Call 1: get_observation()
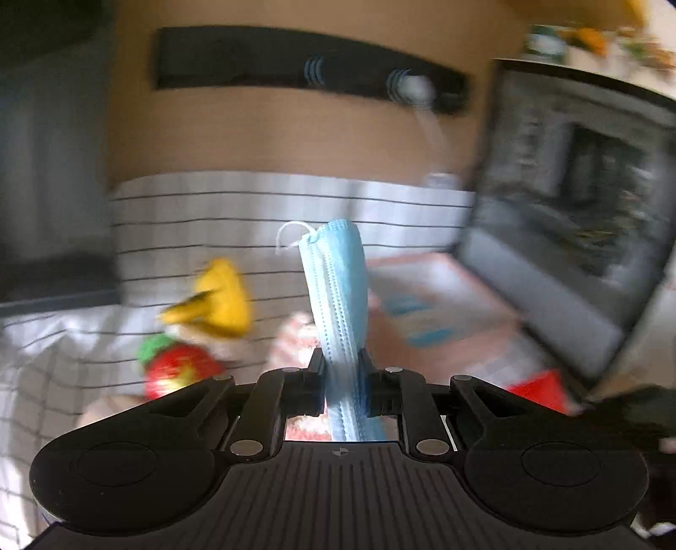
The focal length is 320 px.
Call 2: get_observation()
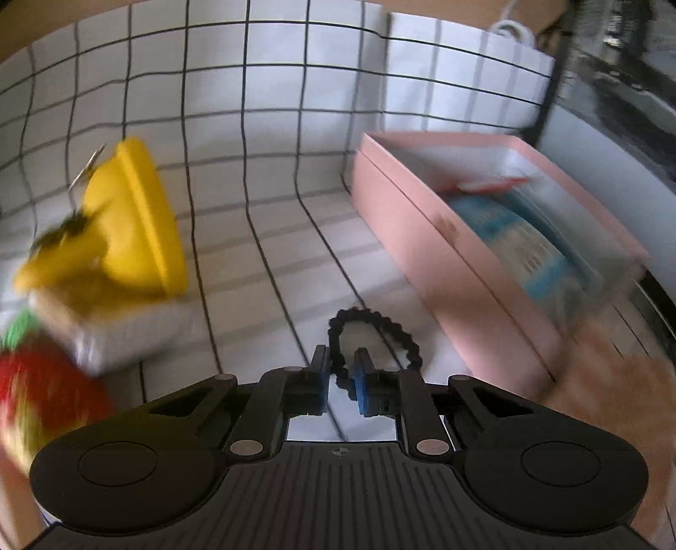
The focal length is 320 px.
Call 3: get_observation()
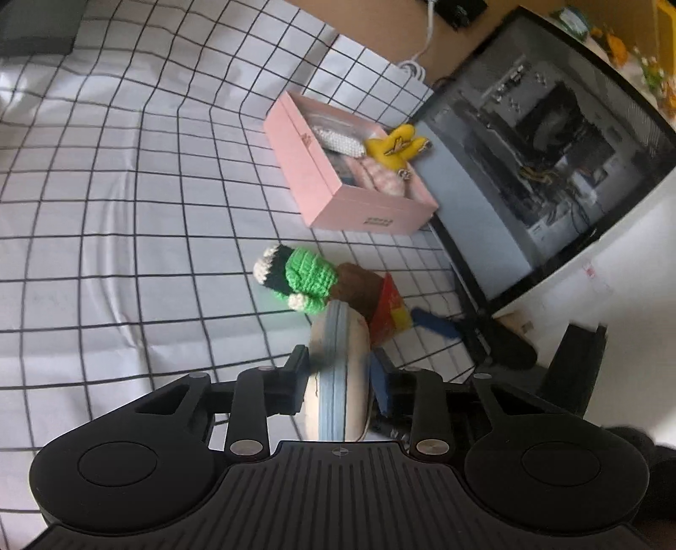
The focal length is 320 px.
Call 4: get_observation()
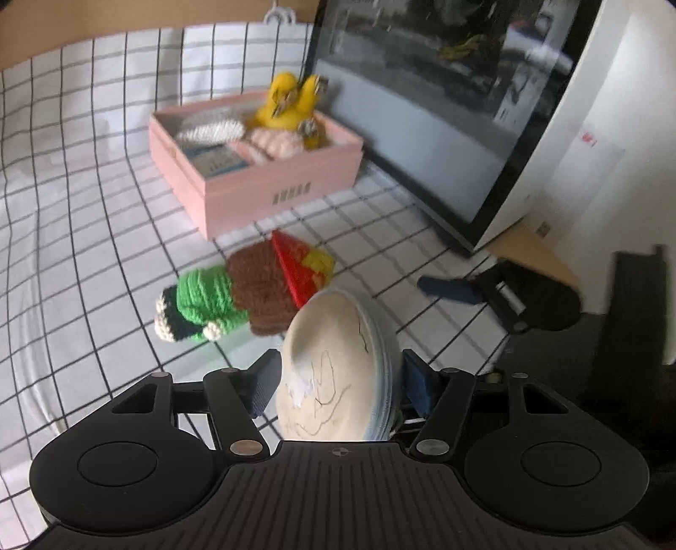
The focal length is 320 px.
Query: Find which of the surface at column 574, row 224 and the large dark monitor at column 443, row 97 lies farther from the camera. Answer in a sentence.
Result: Of the surface at column 574, row 224 and the large dark monitor at column 443, row 97, the one sitting further away is the surface at column 574, row 224.
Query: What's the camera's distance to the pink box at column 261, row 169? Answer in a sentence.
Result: The depth of the pink box at column 261, row 169 is 10.3 inches.
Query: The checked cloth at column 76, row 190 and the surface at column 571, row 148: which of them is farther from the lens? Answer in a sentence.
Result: Of the checked cloth at column 76, row 190 and the surface at column 571, row 148, the one with the larger depth is the surface at column 571, row 148.
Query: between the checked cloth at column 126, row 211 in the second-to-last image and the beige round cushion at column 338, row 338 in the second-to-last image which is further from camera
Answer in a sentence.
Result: Comparing the checked cloth at column 126, row 211 in the second-to-last image with the beige round cushion at column 338, row 338 in the second-to-last image, the object at greater depth is the checked cloth.
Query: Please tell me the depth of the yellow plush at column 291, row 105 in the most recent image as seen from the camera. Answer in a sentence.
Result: The distance from the camera to the yellow plush at column 291, row 105 in the most recent image is 13.3 inches.
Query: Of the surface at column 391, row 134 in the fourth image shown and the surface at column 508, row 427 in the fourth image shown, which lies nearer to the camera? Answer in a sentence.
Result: Of the surface at column 391, row 134 in the fourth image shown and the surface at column 508, row 427 in the fourth image shown, the camera is closer to the surface at column 508, row 427 in the fourth image shown.
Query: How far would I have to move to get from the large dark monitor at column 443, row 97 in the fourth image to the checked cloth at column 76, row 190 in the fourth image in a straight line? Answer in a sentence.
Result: The segment joining the large dark monitor at column 443, row 97 in the fourth image and the checked cloth at column 76, row 190 in the fourth image has a length of 17.4 inches.
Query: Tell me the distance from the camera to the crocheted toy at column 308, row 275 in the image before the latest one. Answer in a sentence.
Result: The crocheted toy at column 308, row 275 in the image before the latest one is at a depth of 9.6 inches.
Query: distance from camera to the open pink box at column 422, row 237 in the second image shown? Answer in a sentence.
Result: From the lens, the open pink box at column 422, row 237 in the second image shown is about 7.4 inches away.
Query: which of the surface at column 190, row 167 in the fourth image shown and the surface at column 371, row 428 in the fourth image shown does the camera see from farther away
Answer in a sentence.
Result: Given the surface at column 190, row 167 in the fourth image shown and the surface at column 371, row 428 in the fourth image shown, the farther one from the lens is the surface at column 190, row 167 in the fourth image shown.
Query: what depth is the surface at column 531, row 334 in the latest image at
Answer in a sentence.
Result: The z-distance from the camera to the surface at column 531, row 334 in the latest image is 6.2 inches.
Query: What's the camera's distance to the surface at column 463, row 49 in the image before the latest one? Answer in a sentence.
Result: The camera sees the surface at column 463, row 49 in the image before the latest one at a depth of 17.7 inches.
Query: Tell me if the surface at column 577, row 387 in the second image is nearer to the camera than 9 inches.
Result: Yes
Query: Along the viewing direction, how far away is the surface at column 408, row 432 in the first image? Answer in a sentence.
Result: The depth of the surface at column 408, row 432 in the first image is 2.6 inches.
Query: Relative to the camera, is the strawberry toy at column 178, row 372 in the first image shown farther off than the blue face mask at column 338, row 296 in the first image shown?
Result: Yes
